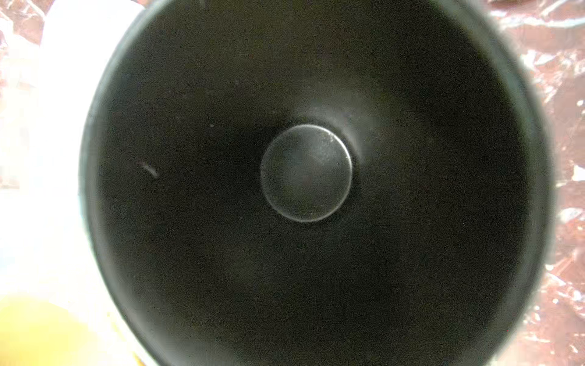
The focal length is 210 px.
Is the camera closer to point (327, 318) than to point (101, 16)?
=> Yep
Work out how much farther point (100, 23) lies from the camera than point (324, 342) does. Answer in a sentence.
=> With point (324, 342) set to zero depth, point (100, 23) sits at 8 centimeters.
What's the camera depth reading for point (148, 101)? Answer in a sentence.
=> The estimated depth of point (148, 101) from the camera is 6 centimeters.
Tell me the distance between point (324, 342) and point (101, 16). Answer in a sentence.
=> The vector from point (324, 342) to point (101, 16) has a length of 22 centimeters.
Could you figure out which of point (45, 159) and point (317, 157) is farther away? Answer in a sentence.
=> As for point (45, 159) and point (317, 157), the farther away is point (45, 159).
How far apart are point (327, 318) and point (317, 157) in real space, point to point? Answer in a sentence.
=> The 3D distance between point (327, 318) and point (317, 157) comes to 7 centimeters.
